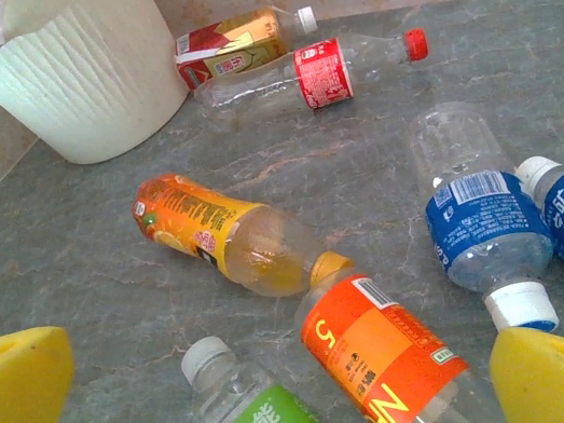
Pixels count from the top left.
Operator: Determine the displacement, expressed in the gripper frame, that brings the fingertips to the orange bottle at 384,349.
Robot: Right 53 mm, down 94 mm and forward 88 mm.
